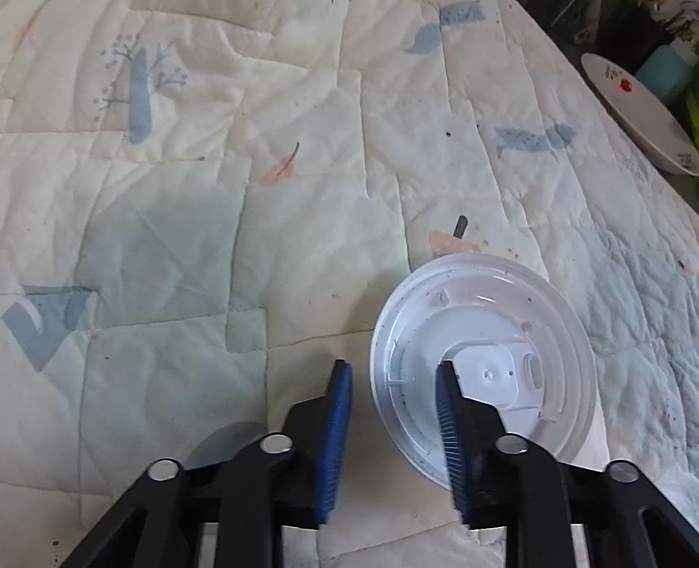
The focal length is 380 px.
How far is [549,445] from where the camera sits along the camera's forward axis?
126 millimetres

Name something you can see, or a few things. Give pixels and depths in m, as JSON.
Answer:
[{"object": "quilt", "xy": [207, 157], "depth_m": 0.165}, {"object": "plastic lid", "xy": [483, 353], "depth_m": 0.143}]

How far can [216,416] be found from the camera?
12.0 centimetres

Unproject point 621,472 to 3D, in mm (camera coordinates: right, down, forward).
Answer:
(56, 41, 57)

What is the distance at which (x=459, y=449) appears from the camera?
0.078 m

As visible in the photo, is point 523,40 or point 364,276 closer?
point 364,276

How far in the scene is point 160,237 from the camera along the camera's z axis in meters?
0.144

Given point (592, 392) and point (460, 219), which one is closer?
point (592, 392)

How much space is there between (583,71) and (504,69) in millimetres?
134

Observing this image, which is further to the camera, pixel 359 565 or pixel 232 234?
pixel 232 234

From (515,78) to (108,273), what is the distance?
275 millimetres

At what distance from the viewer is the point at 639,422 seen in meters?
0.144

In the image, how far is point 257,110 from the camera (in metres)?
0.179

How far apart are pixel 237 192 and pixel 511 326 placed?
0.132 m

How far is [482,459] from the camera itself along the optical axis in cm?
7.2

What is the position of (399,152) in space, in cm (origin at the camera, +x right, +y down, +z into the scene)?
(2.5, -6.9, 18.8)

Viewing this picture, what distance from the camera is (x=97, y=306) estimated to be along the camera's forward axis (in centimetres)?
12.6

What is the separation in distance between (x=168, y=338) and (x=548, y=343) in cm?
15.2
